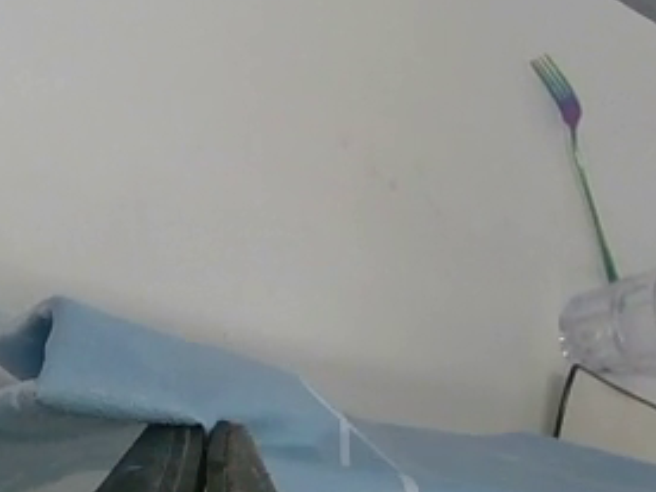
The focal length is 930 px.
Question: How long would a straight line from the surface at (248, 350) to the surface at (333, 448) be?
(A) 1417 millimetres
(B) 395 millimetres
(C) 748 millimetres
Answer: B

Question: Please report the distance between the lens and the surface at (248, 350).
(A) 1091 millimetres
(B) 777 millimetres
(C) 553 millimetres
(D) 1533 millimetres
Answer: C

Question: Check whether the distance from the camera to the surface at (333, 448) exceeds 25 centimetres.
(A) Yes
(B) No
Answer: B

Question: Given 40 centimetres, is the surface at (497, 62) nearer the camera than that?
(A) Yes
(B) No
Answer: B

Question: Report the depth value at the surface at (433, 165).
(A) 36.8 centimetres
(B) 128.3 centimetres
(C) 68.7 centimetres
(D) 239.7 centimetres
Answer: C

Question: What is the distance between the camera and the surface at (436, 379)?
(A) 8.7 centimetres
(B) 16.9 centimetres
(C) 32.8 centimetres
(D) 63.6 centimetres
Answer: D

